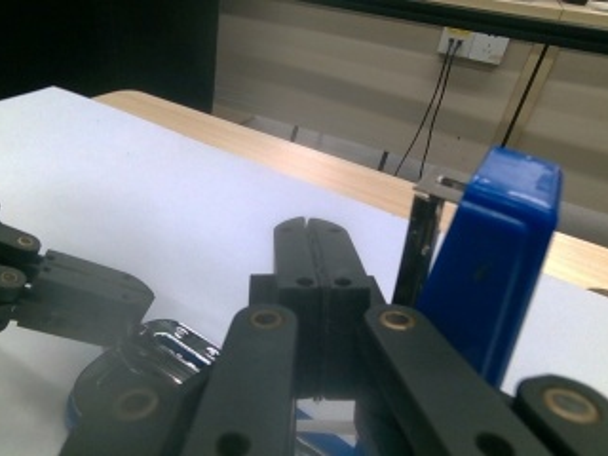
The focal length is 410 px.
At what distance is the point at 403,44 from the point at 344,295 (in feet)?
4.411

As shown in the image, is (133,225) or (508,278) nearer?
(508,278)

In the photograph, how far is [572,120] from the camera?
1.198 metres

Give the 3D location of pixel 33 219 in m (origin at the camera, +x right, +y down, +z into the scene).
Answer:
(-0.172, -0.005, 0.248)

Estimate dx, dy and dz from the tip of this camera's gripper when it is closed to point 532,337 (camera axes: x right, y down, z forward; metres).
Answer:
(0.118, 0.050, 0.109)

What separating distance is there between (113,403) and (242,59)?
63.00 inches

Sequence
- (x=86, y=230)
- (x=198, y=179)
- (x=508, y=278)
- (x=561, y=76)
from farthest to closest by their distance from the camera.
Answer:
(x=561, y=76), (x=198, y=179), (x=86, y=230), (x=508, y=278)

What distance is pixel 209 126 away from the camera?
44.5 centimetres

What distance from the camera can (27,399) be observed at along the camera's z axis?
6.14 inches

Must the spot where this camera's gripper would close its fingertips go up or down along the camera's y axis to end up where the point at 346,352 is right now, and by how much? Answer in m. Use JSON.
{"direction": "down", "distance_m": 0.017}

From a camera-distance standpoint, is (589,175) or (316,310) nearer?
(316,310)

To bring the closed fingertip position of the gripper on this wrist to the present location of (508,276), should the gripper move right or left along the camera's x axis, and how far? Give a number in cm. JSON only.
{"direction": "right", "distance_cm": 3.3}

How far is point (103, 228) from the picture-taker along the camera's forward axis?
249mm

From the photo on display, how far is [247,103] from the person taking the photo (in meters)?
1.578

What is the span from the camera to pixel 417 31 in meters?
1.234

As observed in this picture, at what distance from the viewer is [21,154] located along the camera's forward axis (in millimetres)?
311

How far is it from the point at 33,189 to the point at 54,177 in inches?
0.74

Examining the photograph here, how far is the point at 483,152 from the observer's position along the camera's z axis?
1330 mm

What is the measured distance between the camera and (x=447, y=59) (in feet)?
4.042

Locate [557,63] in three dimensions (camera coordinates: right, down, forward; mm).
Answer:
(672, -438, 1149)

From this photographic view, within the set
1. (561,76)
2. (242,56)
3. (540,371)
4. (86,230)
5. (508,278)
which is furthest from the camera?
(242,56)

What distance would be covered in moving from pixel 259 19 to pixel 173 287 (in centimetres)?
140.9

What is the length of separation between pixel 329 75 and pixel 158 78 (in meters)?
0.610

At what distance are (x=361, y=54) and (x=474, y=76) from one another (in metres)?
0.340

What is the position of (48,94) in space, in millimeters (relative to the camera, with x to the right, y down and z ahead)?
(-273, -143, 417)

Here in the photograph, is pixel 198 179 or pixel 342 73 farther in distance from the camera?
pixel 342 73

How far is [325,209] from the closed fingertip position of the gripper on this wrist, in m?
0.185
